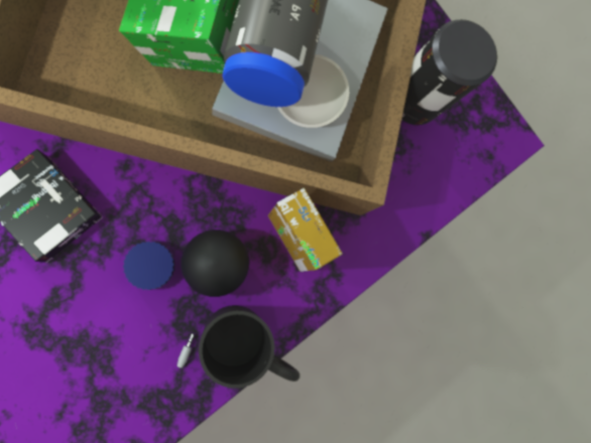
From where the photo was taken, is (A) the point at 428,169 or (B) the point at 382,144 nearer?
(B) the point at 382,144

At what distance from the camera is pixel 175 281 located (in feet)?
1.585

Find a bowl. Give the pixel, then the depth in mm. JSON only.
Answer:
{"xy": [320, 96], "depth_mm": 499}

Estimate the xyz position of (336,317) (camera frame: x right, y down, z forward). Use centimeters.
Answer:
(10.7, 25.2, 121.4)

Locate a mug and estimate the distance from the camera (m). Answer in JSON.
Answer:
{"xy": [240, 348], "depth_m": 0.481}

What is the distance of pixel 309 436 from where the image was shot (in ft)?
3.827

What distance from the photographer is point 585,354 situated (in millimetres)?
1315

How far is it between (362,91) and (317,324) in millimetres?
272

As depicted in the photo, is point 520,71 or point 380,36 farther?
point 520,71

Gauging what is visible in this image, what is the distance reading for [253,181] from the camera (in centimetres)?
48.1

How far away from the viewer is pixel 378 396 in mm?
1207

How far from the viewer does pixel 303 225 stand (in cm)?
42.2

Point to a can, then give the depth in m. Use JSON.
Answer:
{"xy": [448, 69], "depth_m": 0.427}

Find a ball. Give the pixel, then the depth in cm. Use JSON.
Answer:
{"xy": [215, 263], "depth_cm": 42.6}

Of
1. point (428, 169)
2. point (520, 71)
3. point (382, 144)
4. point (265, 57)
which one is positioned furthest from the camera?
point (520, 71)

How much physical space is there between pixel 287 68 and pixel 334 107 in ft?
0.321

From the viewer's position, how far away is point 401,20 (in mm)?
505

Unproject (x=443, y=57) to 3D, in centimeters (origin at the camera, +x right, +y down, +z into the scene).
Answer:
(13.6, -15.1, 42.7)

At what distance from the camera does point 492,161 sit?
0.559 m

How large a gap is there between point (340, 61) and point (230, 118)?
13.9 centimetres

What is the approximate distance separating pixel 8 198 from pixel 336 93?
34.2 cm
